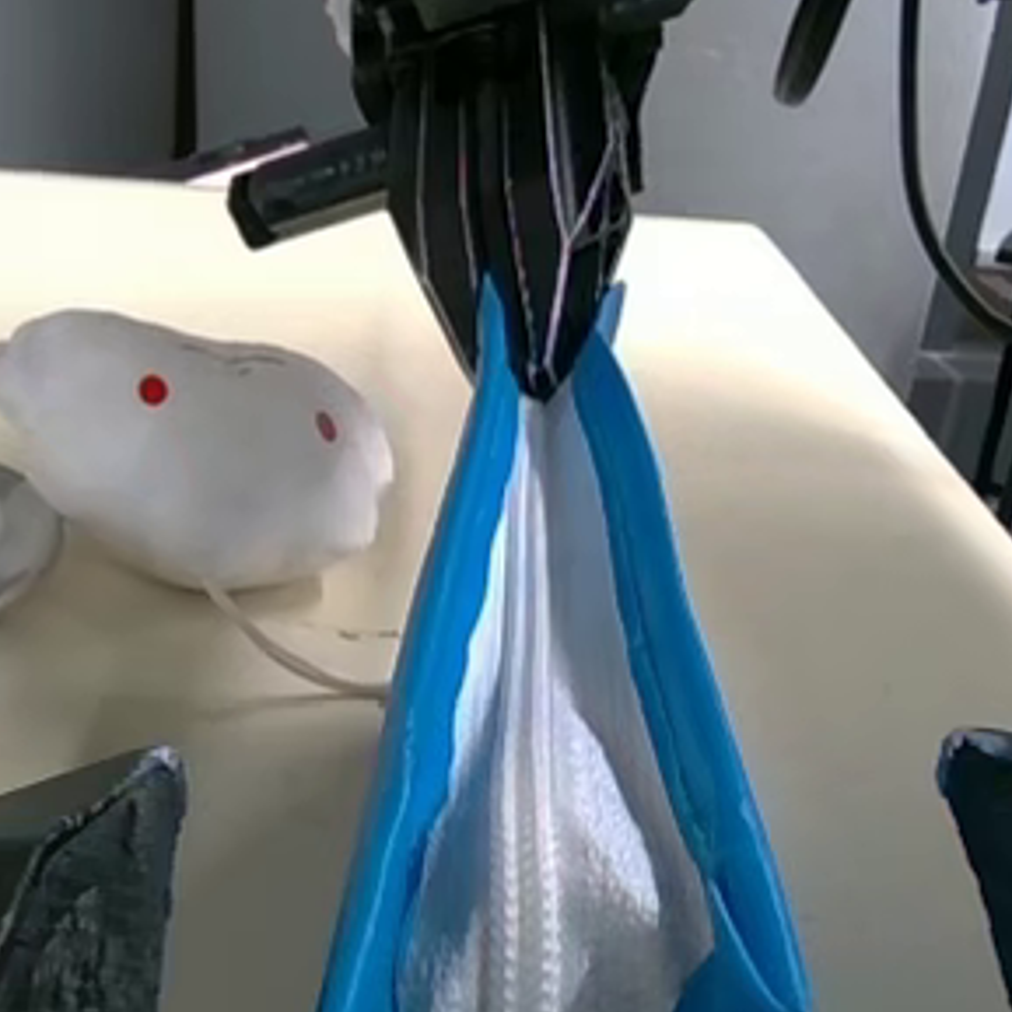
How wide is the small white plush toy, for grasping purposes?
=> 4.7 cm
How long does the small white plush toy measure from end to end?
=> 7.6 cm
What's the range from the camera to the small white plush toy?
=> 26.3 cm
